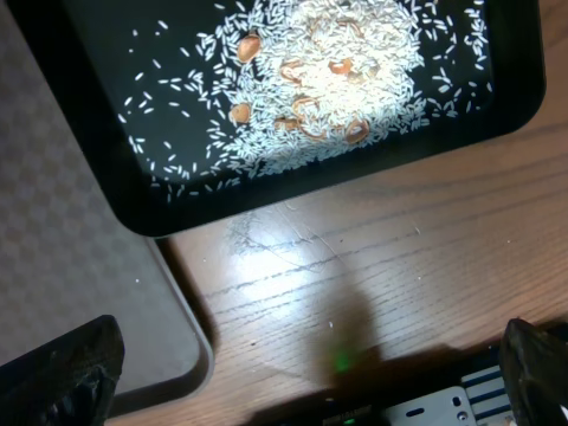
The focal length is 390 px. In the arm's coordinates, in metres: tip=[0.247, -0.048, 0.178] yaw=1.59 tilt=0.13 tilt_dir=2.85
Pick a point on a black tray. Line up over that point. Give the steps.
Black tray: pixel (153, 218)
Spot straight below the gripper: (298, 187)
Error right in the image ~ -0.100 m
Error up in the image ~ -0.023 m
Image right, in the arm's axes = (cos(yaw), sin(yaw)) = (cos(1.59), sin(1.59)) = (-0.019, 1.000)
Image up, in the arm's axes = (-sin(yaw), cos(yaw)) = (-1.000, -0.019)
Move = error right * image right + error up * image up = -0.100 * (-0.019, 1.000) + (-0.023) * (-1.000, -0.019) = (0.025, -0.100) m
Goal = tip + move = (0.247, -0.048) + (0.025, -0.100) = (0.272, -0.148) m
Distance to move = sqrt(0.025**2 + (-0.100)**2) = 0.103 m
Lined up to begin with (within 0.02 m)? 0.103 >= 0.02, so no
